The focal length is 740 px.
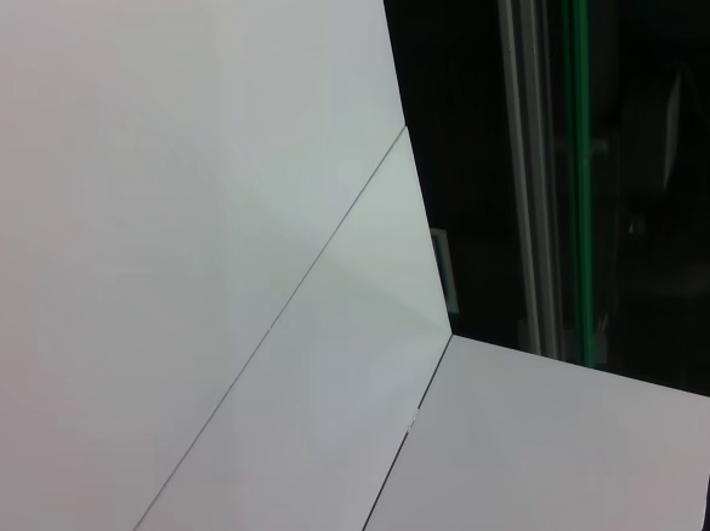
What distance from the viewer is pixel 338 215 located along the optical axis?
76.9cm

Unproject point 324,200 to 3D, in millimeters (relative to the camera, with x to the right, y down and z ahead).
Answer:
(-30, -65, 740)

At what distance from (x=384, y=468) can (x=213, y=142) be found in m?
0.535

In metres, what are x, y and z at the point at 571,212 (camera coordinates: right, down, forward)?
(0.661, -0.162, 2.291)

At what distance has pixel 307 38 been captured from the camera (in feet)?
2.217

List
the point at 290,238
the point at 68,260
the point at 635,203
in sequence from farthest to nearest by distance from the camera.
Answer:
1. the point at 635,203
2. the point at 290,238
3. the point at 68,260

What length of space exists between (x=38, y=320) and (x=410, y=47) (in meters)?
1.901

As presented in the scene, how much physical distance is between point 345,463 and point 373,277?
0.714 ft

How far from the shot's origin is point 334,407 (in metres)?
0.810

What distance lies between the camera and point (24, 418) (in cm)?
45.2

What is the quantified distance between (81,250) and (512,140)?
1847mm

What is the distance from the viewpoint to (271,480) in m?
0.709

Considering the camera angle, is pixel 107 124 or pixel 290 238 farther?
pixel 290 238

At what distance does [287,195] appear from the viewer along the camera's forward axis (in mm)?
677

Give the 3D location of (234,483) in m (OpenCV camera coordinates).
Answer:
(-0.107, 0.194, 0.656)

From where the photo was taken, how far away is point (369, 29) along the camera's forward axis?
2.559 ft

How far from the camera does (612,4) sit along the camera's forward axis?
200.9 centimetres

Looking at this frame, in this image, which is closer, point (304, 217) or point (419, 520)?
point (304, 217)

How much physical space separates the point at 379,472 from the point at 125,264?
0.532 metres

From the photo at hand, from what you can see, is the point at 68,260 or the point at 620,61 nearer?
the point at 68,260

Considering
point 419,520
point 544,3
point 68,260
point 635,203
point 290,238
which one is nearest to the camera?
point 68,260

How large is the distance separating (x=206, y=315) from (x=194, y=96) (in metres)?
0.173

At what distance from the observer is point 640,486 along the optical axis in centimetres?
89.9
